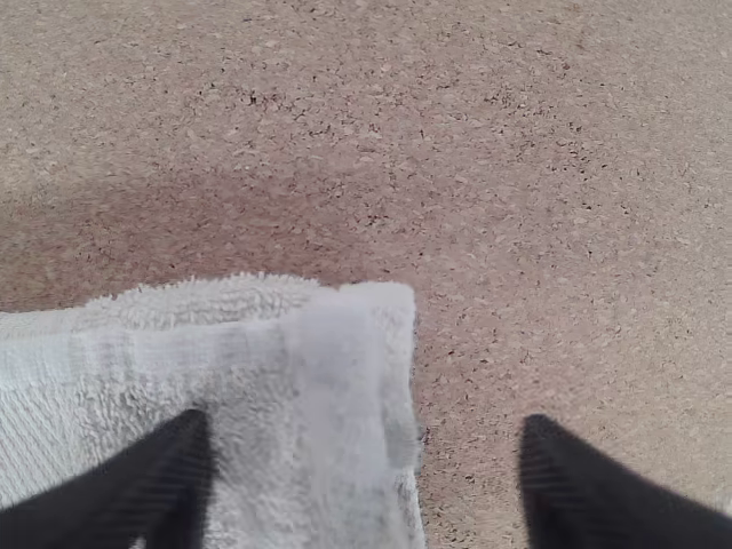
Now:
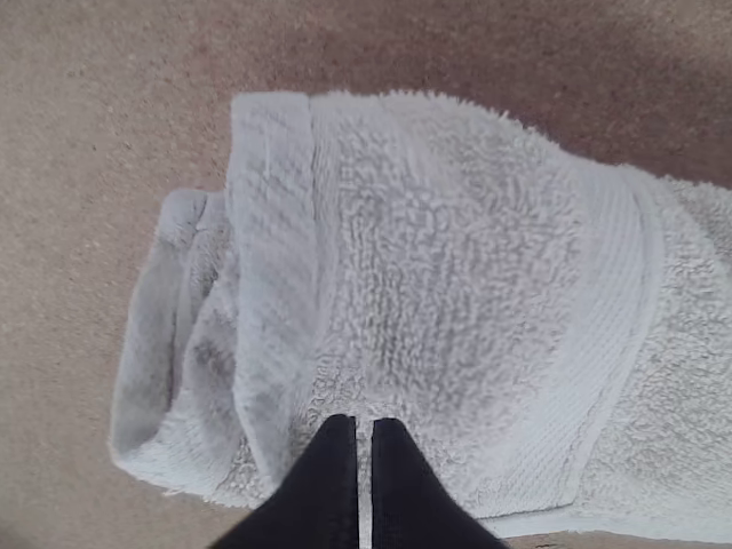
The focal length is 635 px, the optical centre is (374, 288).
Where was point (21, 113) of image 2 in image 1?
out of view
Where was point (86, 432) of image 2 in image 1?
out of view
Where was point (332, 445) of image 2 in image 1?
on the gripper
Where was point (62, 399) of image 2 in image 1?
out of view
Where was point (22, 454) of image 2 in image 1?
out of view
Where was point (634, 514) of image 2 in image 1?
out of view
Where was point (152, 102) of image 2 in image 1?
out of view
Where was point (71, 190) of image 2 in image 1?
out of view
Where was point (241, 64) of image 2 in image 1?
out of view
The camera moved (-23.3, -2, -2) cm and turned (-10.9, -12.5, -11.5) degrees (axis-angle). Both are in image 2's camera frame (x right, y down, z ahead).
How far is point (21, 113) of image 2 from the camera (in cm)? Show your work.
Same point in image 1: out of view, so can't triangulate
Estimated depth ≈ 17.3 cm
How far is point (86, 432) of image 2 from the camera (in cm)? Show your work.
Same point in image 1: out of view, so can't triangulate
Estimated depth ≈ 19.8 cm
